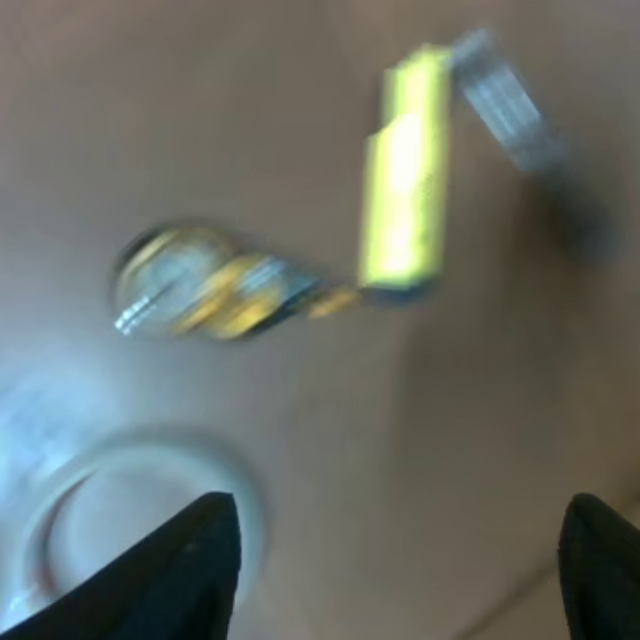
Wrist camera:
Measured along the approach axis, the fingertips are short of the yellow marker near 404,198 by 8.1 inches.
